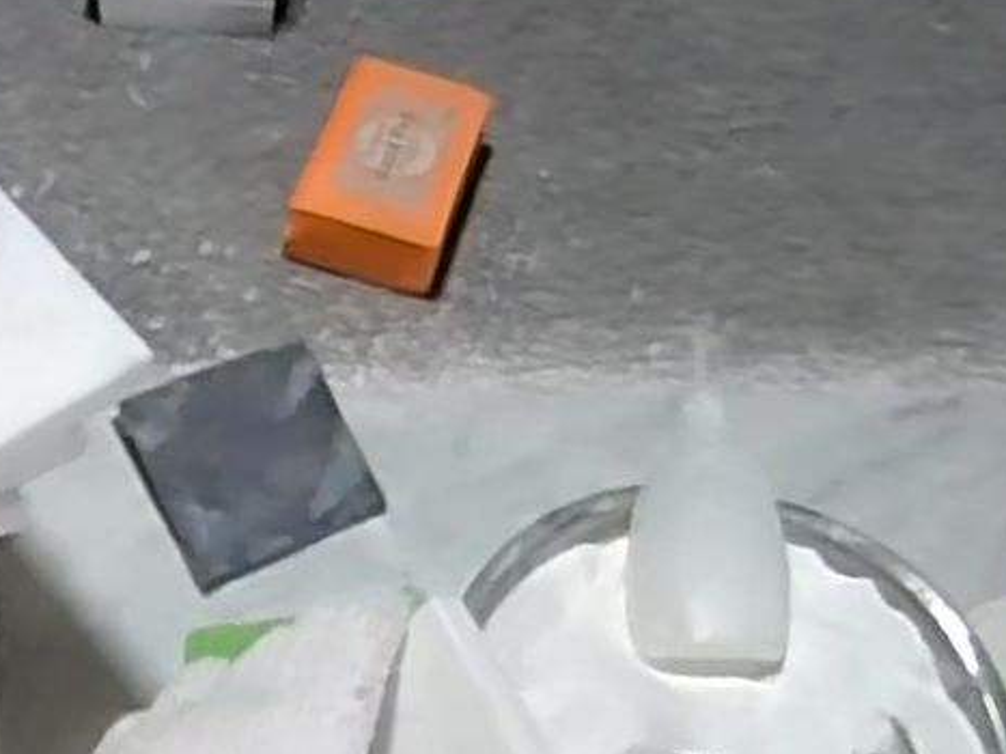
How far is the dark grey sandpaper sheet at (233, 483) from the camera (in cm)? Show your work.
Opposite edges: (202, 368), (294, 555)
Physical span ≈ 6.9 cm
Span in pixels = √((294 − 202)² + (555 − 368)²) = 208 px
Focal length ≈ 1530 px
Distance from the camera = focal length × physical span / span in pixels = 1530 × 6.9 / 208 = 50.8 cm
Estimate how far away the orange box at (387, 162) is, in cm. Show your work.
Opposite edges: (419, 69), (351, 277)
Physical span ≈ 8.7 cm
Span in pixels = √((419 − 351)² + (277 − 69)²) = 219 px
Distance from the camera = focal length × physical span / span in pixels = 1530 × 8.7 / 219 = 60.8 cm
